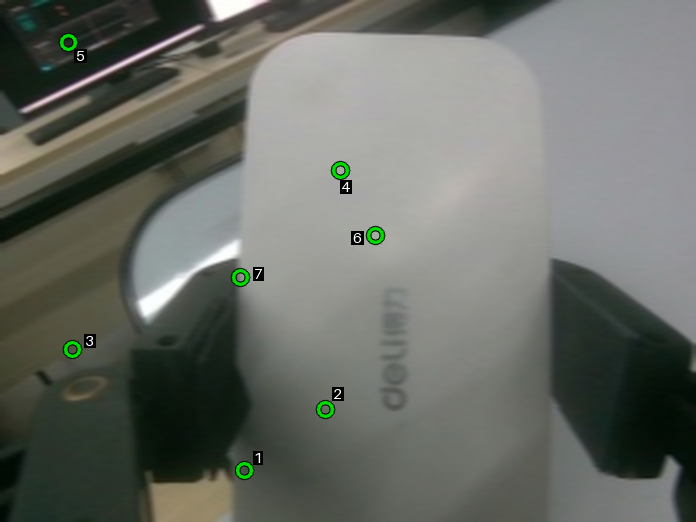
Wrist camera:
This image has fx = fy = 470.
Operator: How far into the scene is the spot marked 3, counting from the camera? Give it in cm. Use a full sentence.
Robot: In this image, the depth of the spot marked 3 is roughly 134.9 cm.
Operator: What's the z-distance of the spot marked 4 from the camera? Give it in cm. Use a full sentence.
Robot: The camera sees the spot marked 4 at a depth of 9.5 cm.
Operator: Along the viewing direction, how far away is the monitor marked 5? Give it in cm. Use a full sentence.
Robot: Seen from the camera, the monitor marked 5 lies at a depth of 140.8 cm.
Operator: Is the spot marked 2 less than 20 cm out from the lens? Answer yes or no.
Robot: yes
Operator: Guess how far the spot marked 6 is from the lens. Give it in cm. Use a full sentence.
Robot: The estimated depth of the spot marked 6 from the camera is 9.2 cm.
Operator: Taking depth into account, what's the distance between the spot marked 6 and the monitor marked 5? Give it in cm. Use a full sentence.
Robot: The 3D distance between the spot marked 6 and the monitor marked 5 comes to 169.8 cm.
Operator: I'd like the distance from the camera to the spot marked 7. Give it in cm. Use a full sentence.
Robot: The camera is separated from the spot marked 7 by 9.1 cm.
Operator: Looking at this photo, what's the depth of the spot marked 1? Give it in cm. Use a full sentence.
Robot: From where the picture was taken, the spot marked 1 is about 8.9 cm away.
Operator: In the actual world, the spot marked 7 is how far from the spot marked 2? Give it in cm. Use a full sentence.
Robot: The distance from the spot marked 7 to the spot marked 2 is 3.0 cm.
